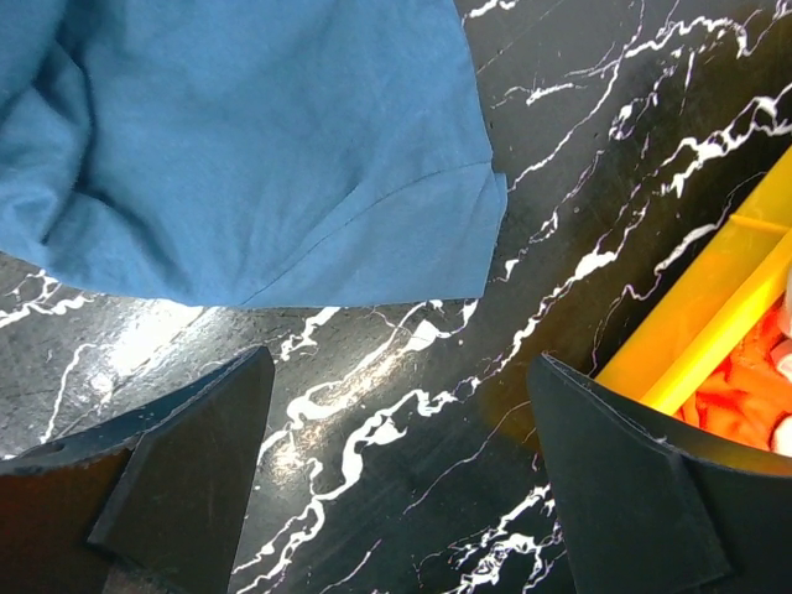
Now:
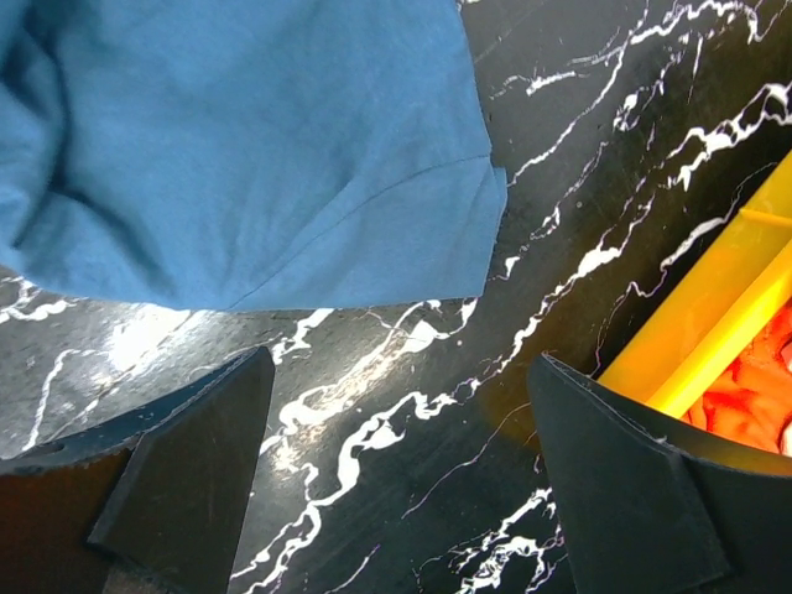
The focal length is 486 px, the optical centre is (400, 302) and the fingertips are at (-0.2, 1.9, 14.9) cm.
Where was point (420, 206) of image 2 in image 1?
[424, 209]
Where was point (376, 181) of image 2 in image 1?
[383, 185]
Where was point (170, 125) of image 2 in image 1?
[189, 130]
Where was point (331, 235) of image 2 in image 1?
[339, 236]
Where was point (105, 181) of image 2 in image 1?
[127, 182]
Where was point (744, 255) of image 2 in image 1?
[735, 260]
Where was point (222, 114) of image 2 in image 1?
[238, 120]
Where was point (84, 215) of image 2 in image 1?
[106, 215]
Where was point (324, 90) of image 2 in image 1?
[335, 99]
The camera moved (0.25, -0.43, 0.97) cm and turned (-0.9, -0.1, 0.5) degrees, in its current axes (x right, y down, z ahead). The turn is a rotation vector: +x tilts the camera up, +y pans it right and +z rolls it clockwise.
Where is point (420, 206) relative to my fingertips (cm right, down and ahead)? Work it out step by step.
Match in image 1: (424, 209)
Lens distortion: small
Corrected for the turn = (424, 209) rotated by (0.9, 0.1, -0.5) degrees = (424, 201)
Shift in y = 201 - 206 = -5 px, too small to triangulate
Depth by eye ≈ 20.8 cm
Right of the camera = (x - centre x) * depth / focal length = (420 - 400) * 20.8 / 486 = 0.9 cm
Down from the camera = (y - centre y) * depth / focal length = (206 - 302) * 20.8 / 486 = -4.1 cm
From the fingertips = (right, down, depth) - fingertips = (0.9, -4.1, 20.8) - (-0.2, 1.9, 14.9) = (1.1, -6.0, 5.9) cm
Would the fingertips close on that exact spot? no
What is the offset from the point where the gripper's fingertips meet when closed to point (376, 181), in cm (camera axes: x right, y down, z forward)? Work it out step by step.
Match in image 1: (383, 185)
Lens distortion: small
Corrected for the turn = (383, 185) rotated by (0.9, 0.1, -0.5) degrees = (383, 177)
Shift in x = 383 - 376 = 7 px, too small to triangulate
Depth by eye ≈ 19.8 cm
Right of the camera = (x - centre x) * depth / focal length = (376 - 400) * 19.8 / 486 = -1.0 cm
Down from the camera = (y - centre y) * depth / focal length = (181 - 302) * 19.8 / 486 = -4.9 cm
From the fingertips = (right, down, depth) - fingertips = (-1.0, -4.9, 19.8) - (-0.2, 1.9, 14.9) = (-0.8, -6.8, 4.9) cm
Would the fingertips close on that exact spot? no
